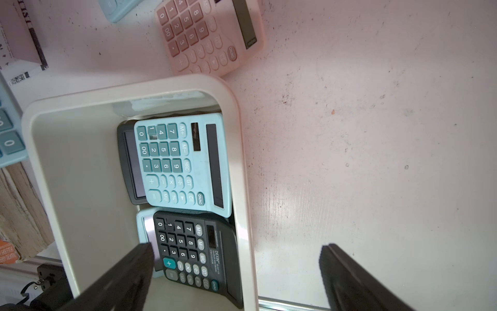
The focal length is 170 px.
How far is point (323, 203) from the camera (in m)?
0.28
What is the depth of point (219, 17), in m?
0.23
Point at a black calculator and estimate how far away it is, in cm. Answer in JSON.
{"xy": [195, 238], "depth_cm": 25.6}
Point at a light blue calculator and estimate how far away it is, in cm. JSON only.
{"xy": [180, 144], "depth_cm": 22.5}
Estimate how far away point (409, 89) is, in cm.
22.8
